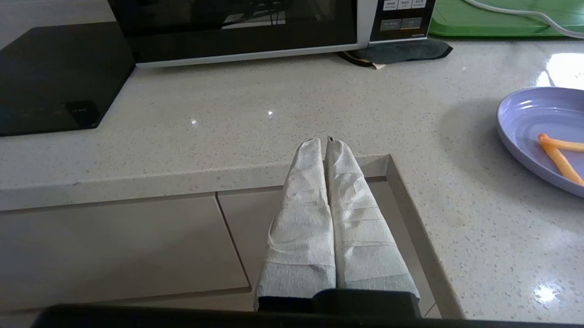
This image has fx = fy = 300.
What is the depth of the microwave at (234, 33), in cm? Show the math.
True span ≈ 49.1 cm
Edge pixels: (122, 33), (427, 33)
Span in pixels = 427 - 122 = 305 px
Depth = focal length · true span / span in pixels = 300 · 49.1 / 305 = 48.3 cm
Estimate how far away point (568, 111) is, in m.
0.376
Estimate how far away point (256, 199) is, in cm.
36.4
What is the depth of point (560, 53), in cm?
51.5
